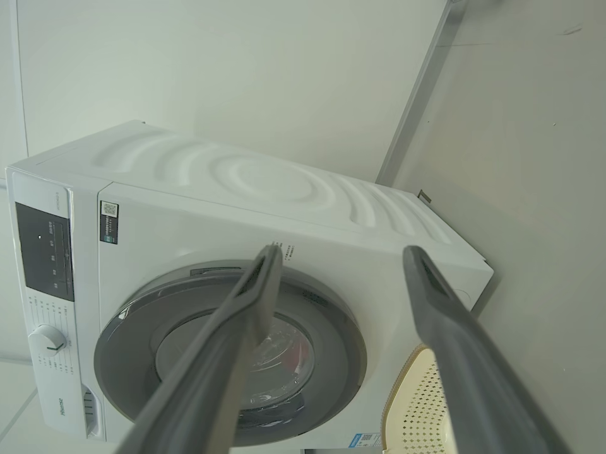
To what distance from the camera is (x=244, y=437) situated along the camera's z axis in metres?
0.659

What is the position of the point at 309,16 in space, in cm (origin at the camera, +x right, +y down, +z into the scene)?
(1.9, -57.7, 88.9)

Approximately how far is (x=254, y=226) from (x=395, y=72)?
0.767 metres

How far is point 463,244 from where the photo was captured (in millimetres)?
668

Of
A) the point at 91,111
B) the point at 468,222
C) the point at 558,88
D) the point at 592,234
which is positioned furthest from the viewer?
the point at 91,111

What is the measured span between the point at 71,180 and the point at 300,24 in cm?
73.3

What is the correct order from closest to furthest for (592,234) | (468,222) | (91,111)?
(592,234)
(468,222)
(91,111)

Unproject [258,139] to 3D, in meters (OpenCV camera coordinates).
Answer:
(-0.139, -0.275, 1.022)

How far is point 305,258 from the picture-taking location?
515mm

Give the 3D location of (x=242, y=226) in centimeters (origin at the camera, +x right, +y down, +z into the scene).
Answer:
(-9.2, -0.1, 48.5)

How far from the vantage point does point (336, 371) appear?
57.5 centimetres

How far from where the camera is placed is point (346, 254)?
51.8 centimetres

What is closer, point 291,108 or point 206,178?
point 206,178

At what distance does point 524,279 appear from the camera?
528 millimetres

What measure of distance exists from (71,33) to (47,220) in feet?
2.317

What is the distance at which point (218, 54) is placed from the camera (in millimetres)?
916

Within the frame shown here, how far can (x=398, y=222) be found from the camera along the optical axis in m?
0.677

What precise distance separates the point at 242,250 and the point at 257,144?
606mm

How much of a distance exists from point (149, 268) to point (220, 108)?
2.061ft

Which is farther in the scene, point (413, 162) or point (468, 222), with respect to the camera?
point (413, 162)

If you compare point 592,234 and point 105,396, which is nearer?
point 592,234

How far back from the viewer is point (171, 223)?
47.6 cm

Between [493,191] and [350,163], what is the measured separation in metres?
0.511
